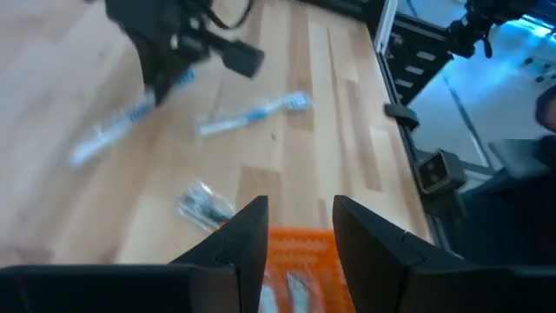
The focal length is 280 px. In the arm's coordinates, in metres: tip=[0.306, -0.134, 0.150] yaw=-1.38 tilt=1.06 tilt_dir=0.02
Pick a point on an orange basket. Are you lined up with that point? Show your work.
Orange basket: at (301, 248)
Spot straight below the gripper: (234, 304)
Gap right in the image: about 0.047 m
Gap up in the image: about 0.040 m
Image right, in the arm's axes = (cos(yaw), sin(yaw)) = (cos(-1.38), sin(-1.38)) = (0.190, -0.982)
Image up, in the arm's axes = (-sin(yaw), cos(yaw)) = (0.982, 0.190)
Move = gap right * image right + gap up * image up = 0.047 * (0.190, -0.982) + 0.040 * (0.982, 0.190) = (0.048, -0.039) m
Goal = tip + move = (0.306, -0.134) + (0.048, -0.039) = (0.354, -0.173) m
Distance to move = sqrt(0.048^2 + (-0.039)^2) = 0.062 m
Lined up (within 0.02 m)? 0.062 >= 0.02, so no
